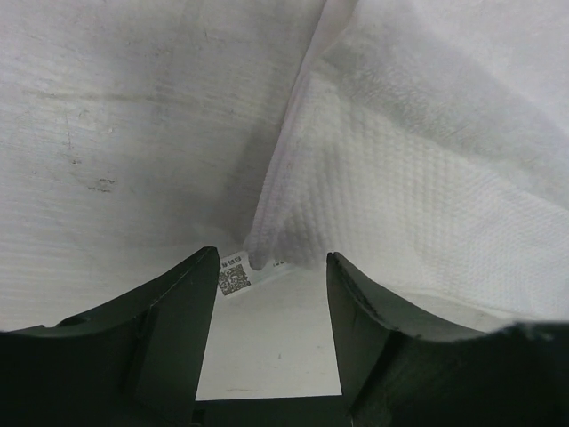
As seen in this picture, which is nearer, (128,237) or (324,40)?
(324,40)

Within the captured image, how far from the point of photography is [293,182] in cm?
15.3

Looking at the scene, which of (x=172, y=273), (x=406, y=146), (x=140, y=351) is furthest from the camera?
(x=406, y=146)

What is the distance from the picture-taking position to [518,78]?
0.492 ft

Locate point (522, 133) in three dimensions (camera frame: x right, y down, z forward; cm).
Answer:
(11.5, -4.0, 16.5)

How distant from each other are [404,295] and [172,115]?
0.548ft

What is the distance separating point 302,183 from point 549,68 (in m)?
0.119

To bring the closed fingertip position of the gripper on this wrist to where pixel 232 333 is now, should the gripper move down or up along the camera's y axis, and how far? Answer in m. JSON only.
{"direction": "down", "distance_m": 0.047}

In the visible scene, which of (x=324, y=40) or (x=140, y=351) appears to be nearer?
(x=140, y=351)

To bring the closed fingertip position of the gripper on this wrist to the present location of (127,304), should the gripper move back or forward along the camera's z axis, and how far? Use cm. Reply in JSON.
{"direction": "back", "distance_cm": 6.3}

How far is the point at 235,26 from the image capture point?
0.118 meters

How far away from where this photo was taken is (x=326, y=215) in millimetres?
166

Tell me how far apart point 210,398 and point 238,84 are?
19.0cm

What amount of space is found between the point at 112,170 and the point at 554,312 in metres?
0.322

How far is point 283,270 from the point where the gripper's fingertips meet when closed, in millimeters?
32

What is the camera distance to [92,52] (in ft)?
0.365

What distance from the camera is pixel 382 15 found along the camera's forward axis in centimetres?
12.7

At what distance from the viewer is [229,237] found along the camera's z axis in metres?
0.161

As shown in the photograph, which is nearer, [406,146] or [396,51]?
[396,51]

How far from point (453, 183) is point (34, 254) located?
0.628 ft

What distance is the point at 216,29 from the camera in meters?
0.117

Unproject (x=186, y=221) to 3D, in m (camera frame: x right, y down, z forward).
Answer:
(-0.042, 0.002, 0.151)

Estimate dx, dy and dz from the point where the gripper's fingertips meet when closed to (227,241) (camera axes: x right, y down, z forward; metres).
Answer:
(-0.021, -0.006, 0.012)

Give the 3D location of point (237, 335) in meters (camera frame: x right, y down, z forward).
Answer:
(-0.025, 0.066, 0.195)

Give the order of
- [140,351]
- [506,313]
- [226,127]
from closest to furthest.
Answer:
[140,351]
[226,127]
[506,313]

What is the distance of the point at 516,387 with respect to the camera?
32 millimetres

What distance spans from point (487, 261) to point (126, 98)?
0.212 meters
